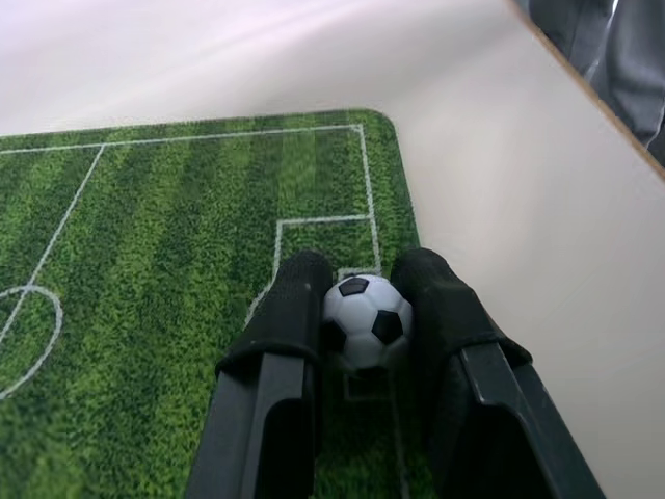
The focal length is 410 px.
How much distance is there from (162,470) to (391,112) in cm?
15.2

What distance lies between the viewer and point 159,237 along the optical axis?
14.0 centimetres

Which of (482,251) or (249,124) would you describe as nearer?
(482,251)

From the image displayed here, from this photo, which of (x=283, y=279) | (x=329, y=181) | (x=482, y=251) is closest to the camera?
(x=283, y=279)

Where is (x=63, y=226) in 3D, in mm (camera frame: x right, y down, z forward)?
(-100, -9, 151)

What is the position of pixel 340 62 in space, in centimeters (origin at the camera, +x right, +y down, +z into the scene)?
(0.4, -9.8, 21.3)

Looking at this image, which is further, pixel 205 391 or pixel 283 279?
pixel 205 391

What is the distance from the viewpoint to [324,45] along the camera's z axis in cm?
22.9

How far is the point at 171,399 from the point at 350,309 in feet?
0.179

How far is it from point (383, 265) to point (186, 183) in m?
0.086

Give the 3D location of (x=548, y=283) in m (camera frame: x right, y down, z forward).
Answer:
(0.060, 0.009, 0.114)

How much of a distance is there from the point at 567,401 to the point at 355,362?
0.053 meters

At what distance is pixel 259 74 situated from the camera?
0.213m

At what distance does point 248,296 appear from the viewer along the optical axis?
4.69 inches

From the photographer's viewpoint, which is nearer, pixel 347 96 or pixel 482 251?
pixel 482 251

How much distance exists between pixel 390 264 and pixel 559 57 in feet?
0.503

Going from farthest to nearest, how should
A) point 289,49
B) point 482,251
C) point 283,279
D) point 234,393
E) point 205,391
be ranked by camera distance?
point 289,49, point 482,251, point 205,391, point 283,279, point 234,393

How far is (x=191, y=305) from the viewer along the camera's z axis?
11.9cm

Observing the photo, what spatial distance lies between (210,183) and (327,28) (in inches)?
5.69

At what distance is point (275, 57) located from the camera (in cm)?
22.6

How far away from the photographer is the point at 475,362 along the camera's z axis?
61 millimetres

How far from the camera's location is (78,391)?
0.105 meters

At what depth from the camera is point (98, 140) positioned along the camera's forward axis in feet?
0.599
